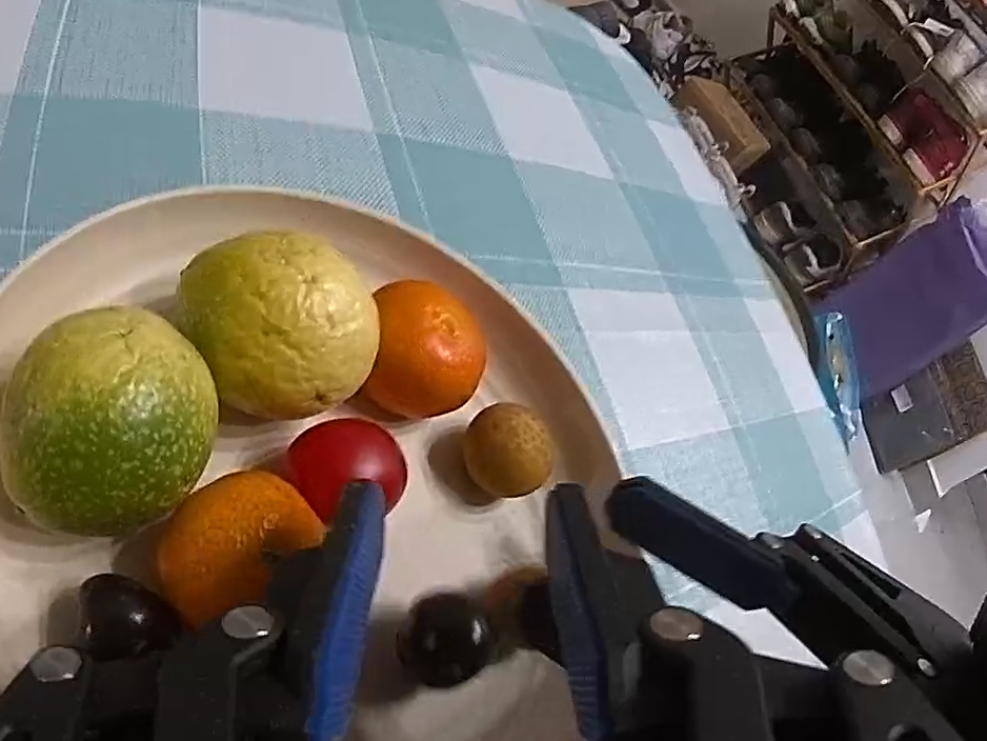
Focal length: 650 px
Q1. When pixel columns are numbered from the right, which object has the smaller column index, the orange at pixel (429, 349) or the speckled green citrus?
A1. the orange

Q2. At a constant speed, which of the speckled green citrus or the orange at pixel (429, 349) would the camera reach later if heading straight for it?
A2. the orange

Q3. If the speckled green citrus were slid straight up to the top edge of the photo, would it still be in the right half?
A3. no

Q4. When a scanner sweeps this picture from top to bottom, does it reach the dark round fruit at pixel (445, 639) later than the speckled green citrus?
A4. yes

